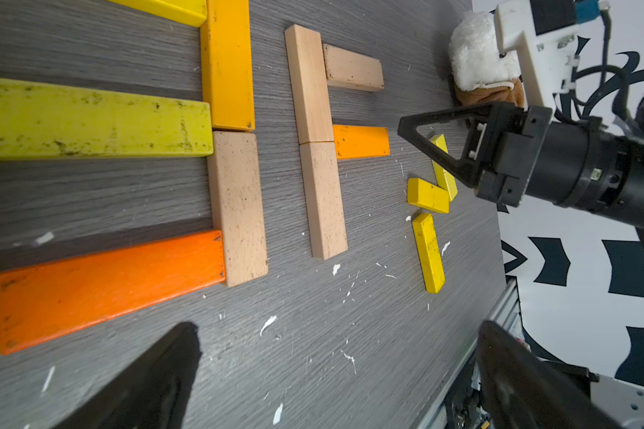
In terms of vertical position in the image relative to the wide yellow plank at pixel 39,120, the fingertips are further down.
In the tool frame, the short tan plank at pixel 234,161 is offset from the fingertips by 60 millimeters to the left, 13 millimeters up and 105 millimeters forward.
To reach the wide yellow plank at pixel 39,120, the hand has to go left.
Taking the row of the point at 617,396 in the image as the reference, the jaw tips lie above it.
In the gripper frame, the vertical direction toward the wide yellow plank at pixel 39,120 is up.
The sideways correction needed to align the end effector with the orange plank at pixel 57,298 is 114 millimeters to the left.
